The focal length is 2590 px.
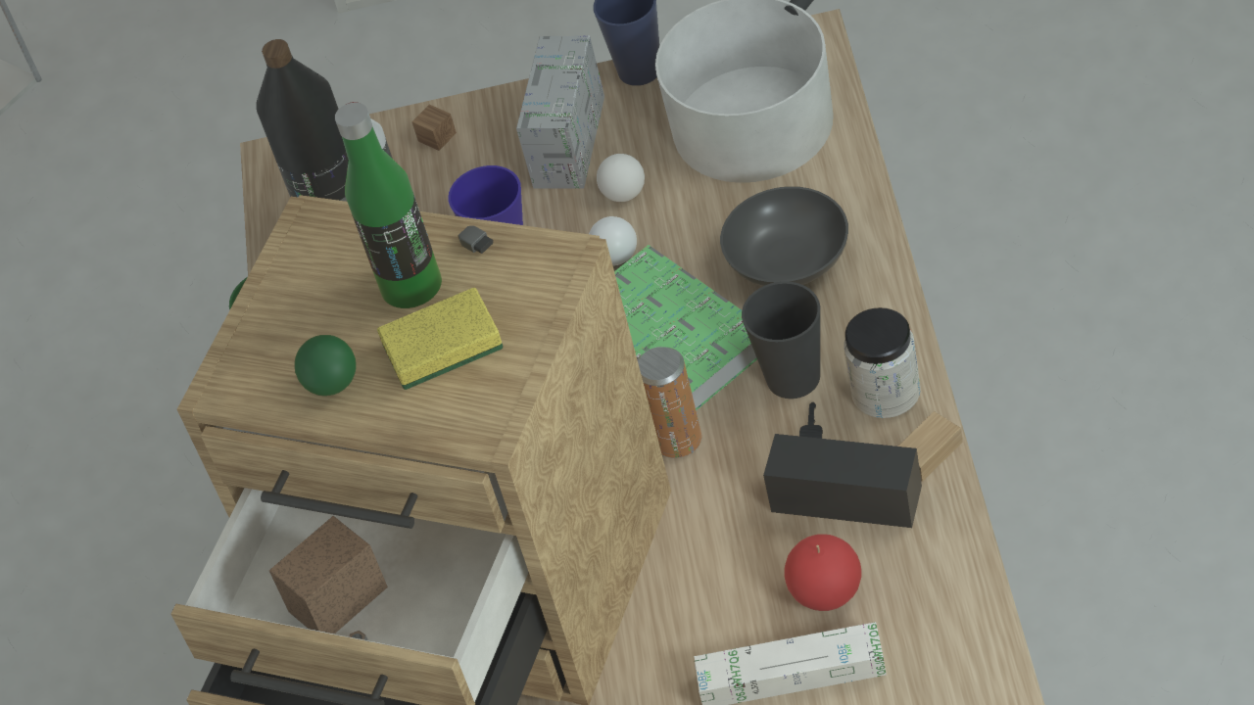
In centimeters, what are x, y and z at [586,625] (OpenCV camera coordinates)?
(-4.0, 27.1, 257.3)

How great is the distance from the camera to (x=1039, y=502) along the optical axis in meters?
3.56

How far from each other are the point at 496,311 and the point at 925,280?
1528 millimetres

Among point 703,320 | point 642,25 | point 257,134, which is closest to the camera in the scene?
point 703,320

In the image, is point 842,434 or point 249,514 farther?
point 842,434

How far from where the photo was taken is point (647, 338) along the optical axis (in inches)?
113.16

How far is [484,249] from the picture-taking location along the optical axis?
8.132ft

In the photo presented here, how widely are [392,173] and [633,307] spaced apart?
0.61m

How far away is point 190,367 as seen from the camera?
3.99m

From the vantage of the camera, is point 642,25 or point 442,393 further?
point 642,25

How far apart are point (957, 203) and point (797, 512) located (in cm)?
132.1

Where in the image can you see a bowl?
(785, 236)

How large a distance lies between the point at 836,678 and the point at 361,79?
204.2 cm

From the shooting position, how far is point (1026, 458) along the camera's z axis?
3.61m

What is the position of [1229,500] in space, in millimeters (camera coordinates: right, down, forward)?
(816, 201, 3507)

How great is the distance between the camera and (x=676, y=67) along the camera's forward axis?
10.175ft

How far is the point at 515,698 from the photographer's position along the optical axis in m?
2.49

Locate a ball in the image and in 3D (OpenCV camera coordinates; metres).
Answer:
[620,177], at (-0.007, -0.204, 3.018)

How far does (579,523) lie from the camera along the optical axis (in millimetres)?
2512
